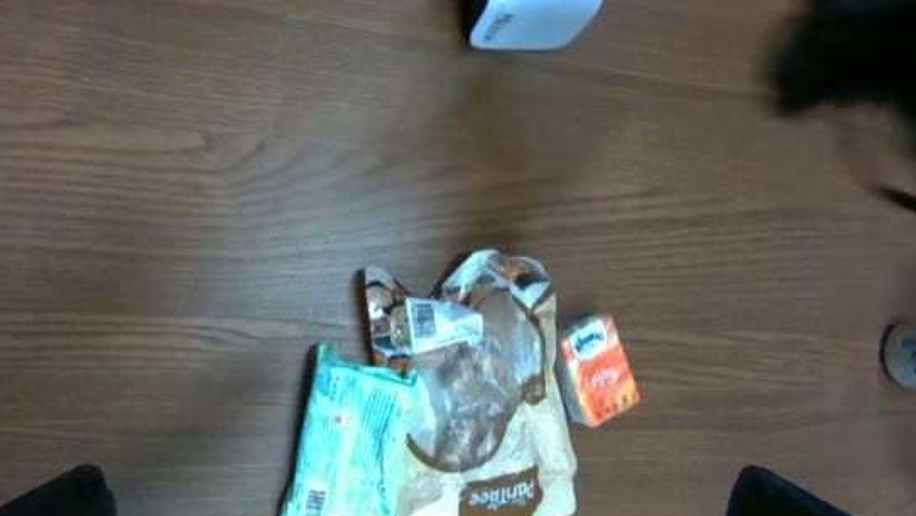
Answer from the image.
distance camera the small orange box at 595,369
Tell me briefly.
In camera coordinates, the small orange box at 595,369 has a depth of 41.3 centimeters.
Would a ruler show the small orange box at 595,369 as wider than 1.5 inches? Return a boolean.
true
